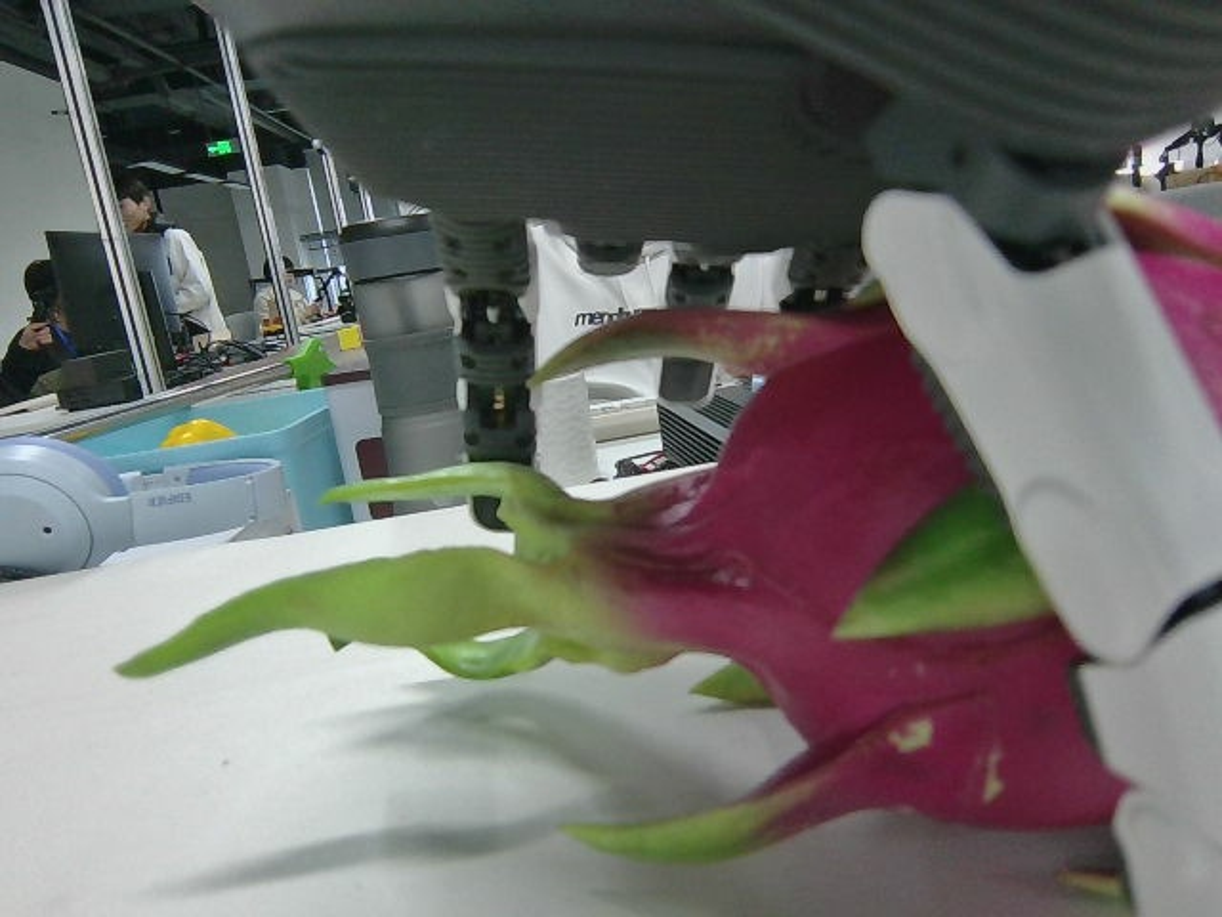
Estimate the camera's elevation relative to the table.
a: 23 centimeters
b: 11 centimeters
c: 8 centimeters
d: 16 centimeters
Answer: b
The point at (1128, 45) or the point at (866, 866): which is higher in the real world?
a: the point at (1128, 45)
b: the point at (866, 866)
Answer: a
